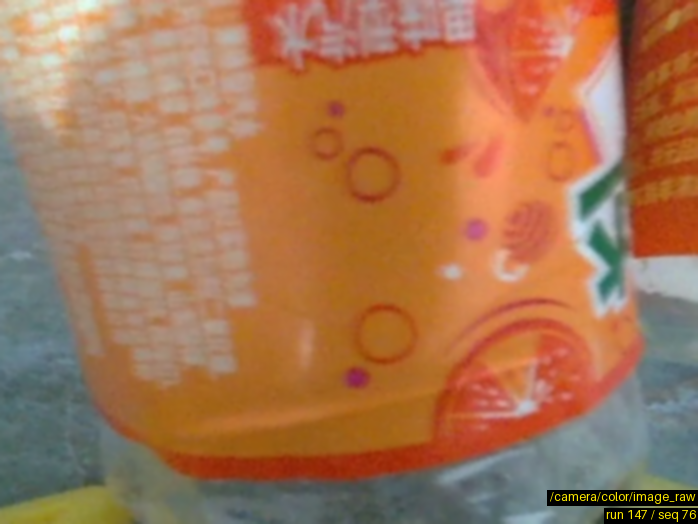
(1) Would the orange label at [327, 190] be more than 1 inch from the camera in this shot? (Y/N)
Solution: Y
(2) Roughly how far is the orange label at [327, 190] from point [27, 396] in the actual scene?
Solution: Straight line: 2.8 inches.
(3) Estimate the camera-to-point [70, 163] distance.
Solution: Roughly 1.8 inches.
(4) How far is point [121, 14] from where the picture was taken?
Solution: Roughly 1.6 inches.
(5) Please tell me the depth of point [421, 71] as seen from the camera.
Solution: It's roughly 1.6 inches from the lens.
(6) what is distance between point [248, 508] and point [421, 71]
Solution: ~1.4 inches
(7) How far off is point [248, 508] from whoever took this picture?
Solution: Roughly 2.1 inches.
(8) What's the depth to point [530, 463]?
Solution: It's roughly 1.9 inches from the lens.
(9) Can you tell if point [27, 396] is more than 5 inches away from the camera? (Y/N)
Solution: N
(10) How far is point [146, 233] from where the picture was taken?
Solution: Roughly 1.8 inches.
